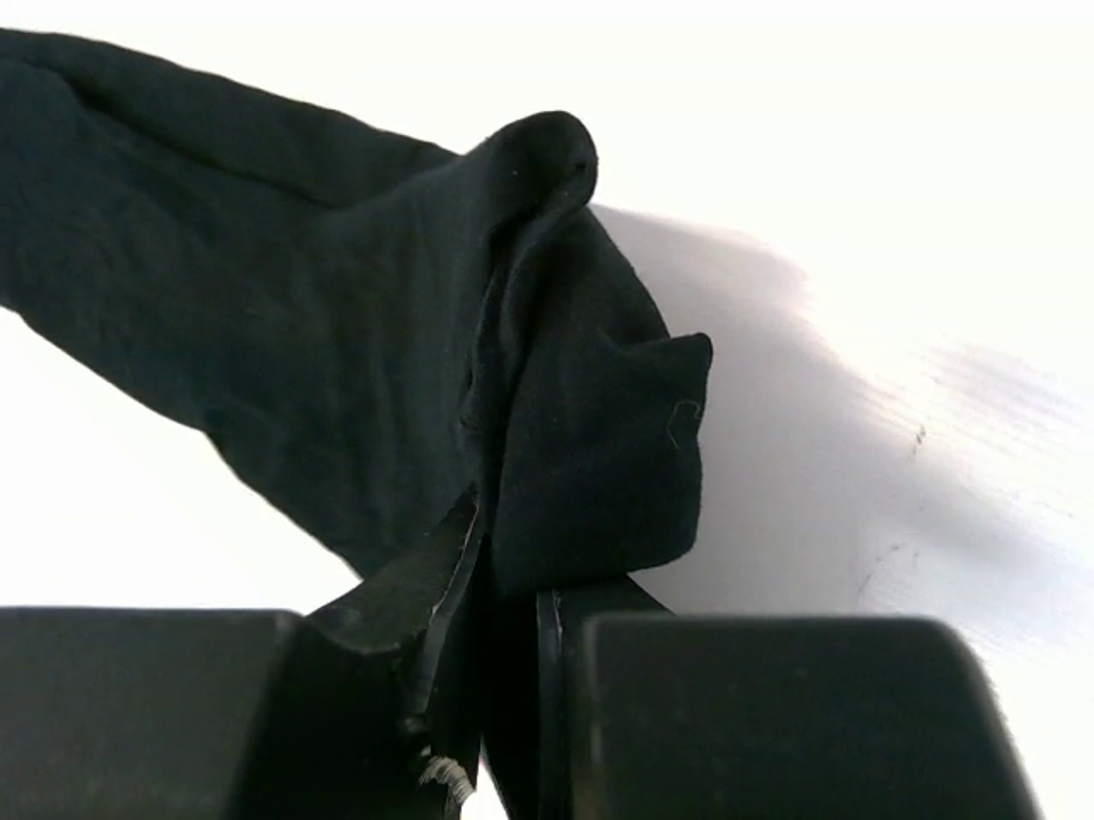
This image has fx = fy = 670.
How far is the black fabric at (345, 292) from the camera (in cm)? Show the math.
Physical size ≈ 19.0 cm
Edges: (309, 531), (371, 128)
Size in the image = √((371 - 309)² + (531 - 128)²) = 408 px
Depth = focal length · physical size / size in the image = 670 · 19.0 / 408 = 31.2 cm
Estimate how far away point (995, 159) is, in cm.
18.0
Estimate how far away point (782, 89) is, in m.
0.207
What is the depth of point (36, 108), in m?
0.410
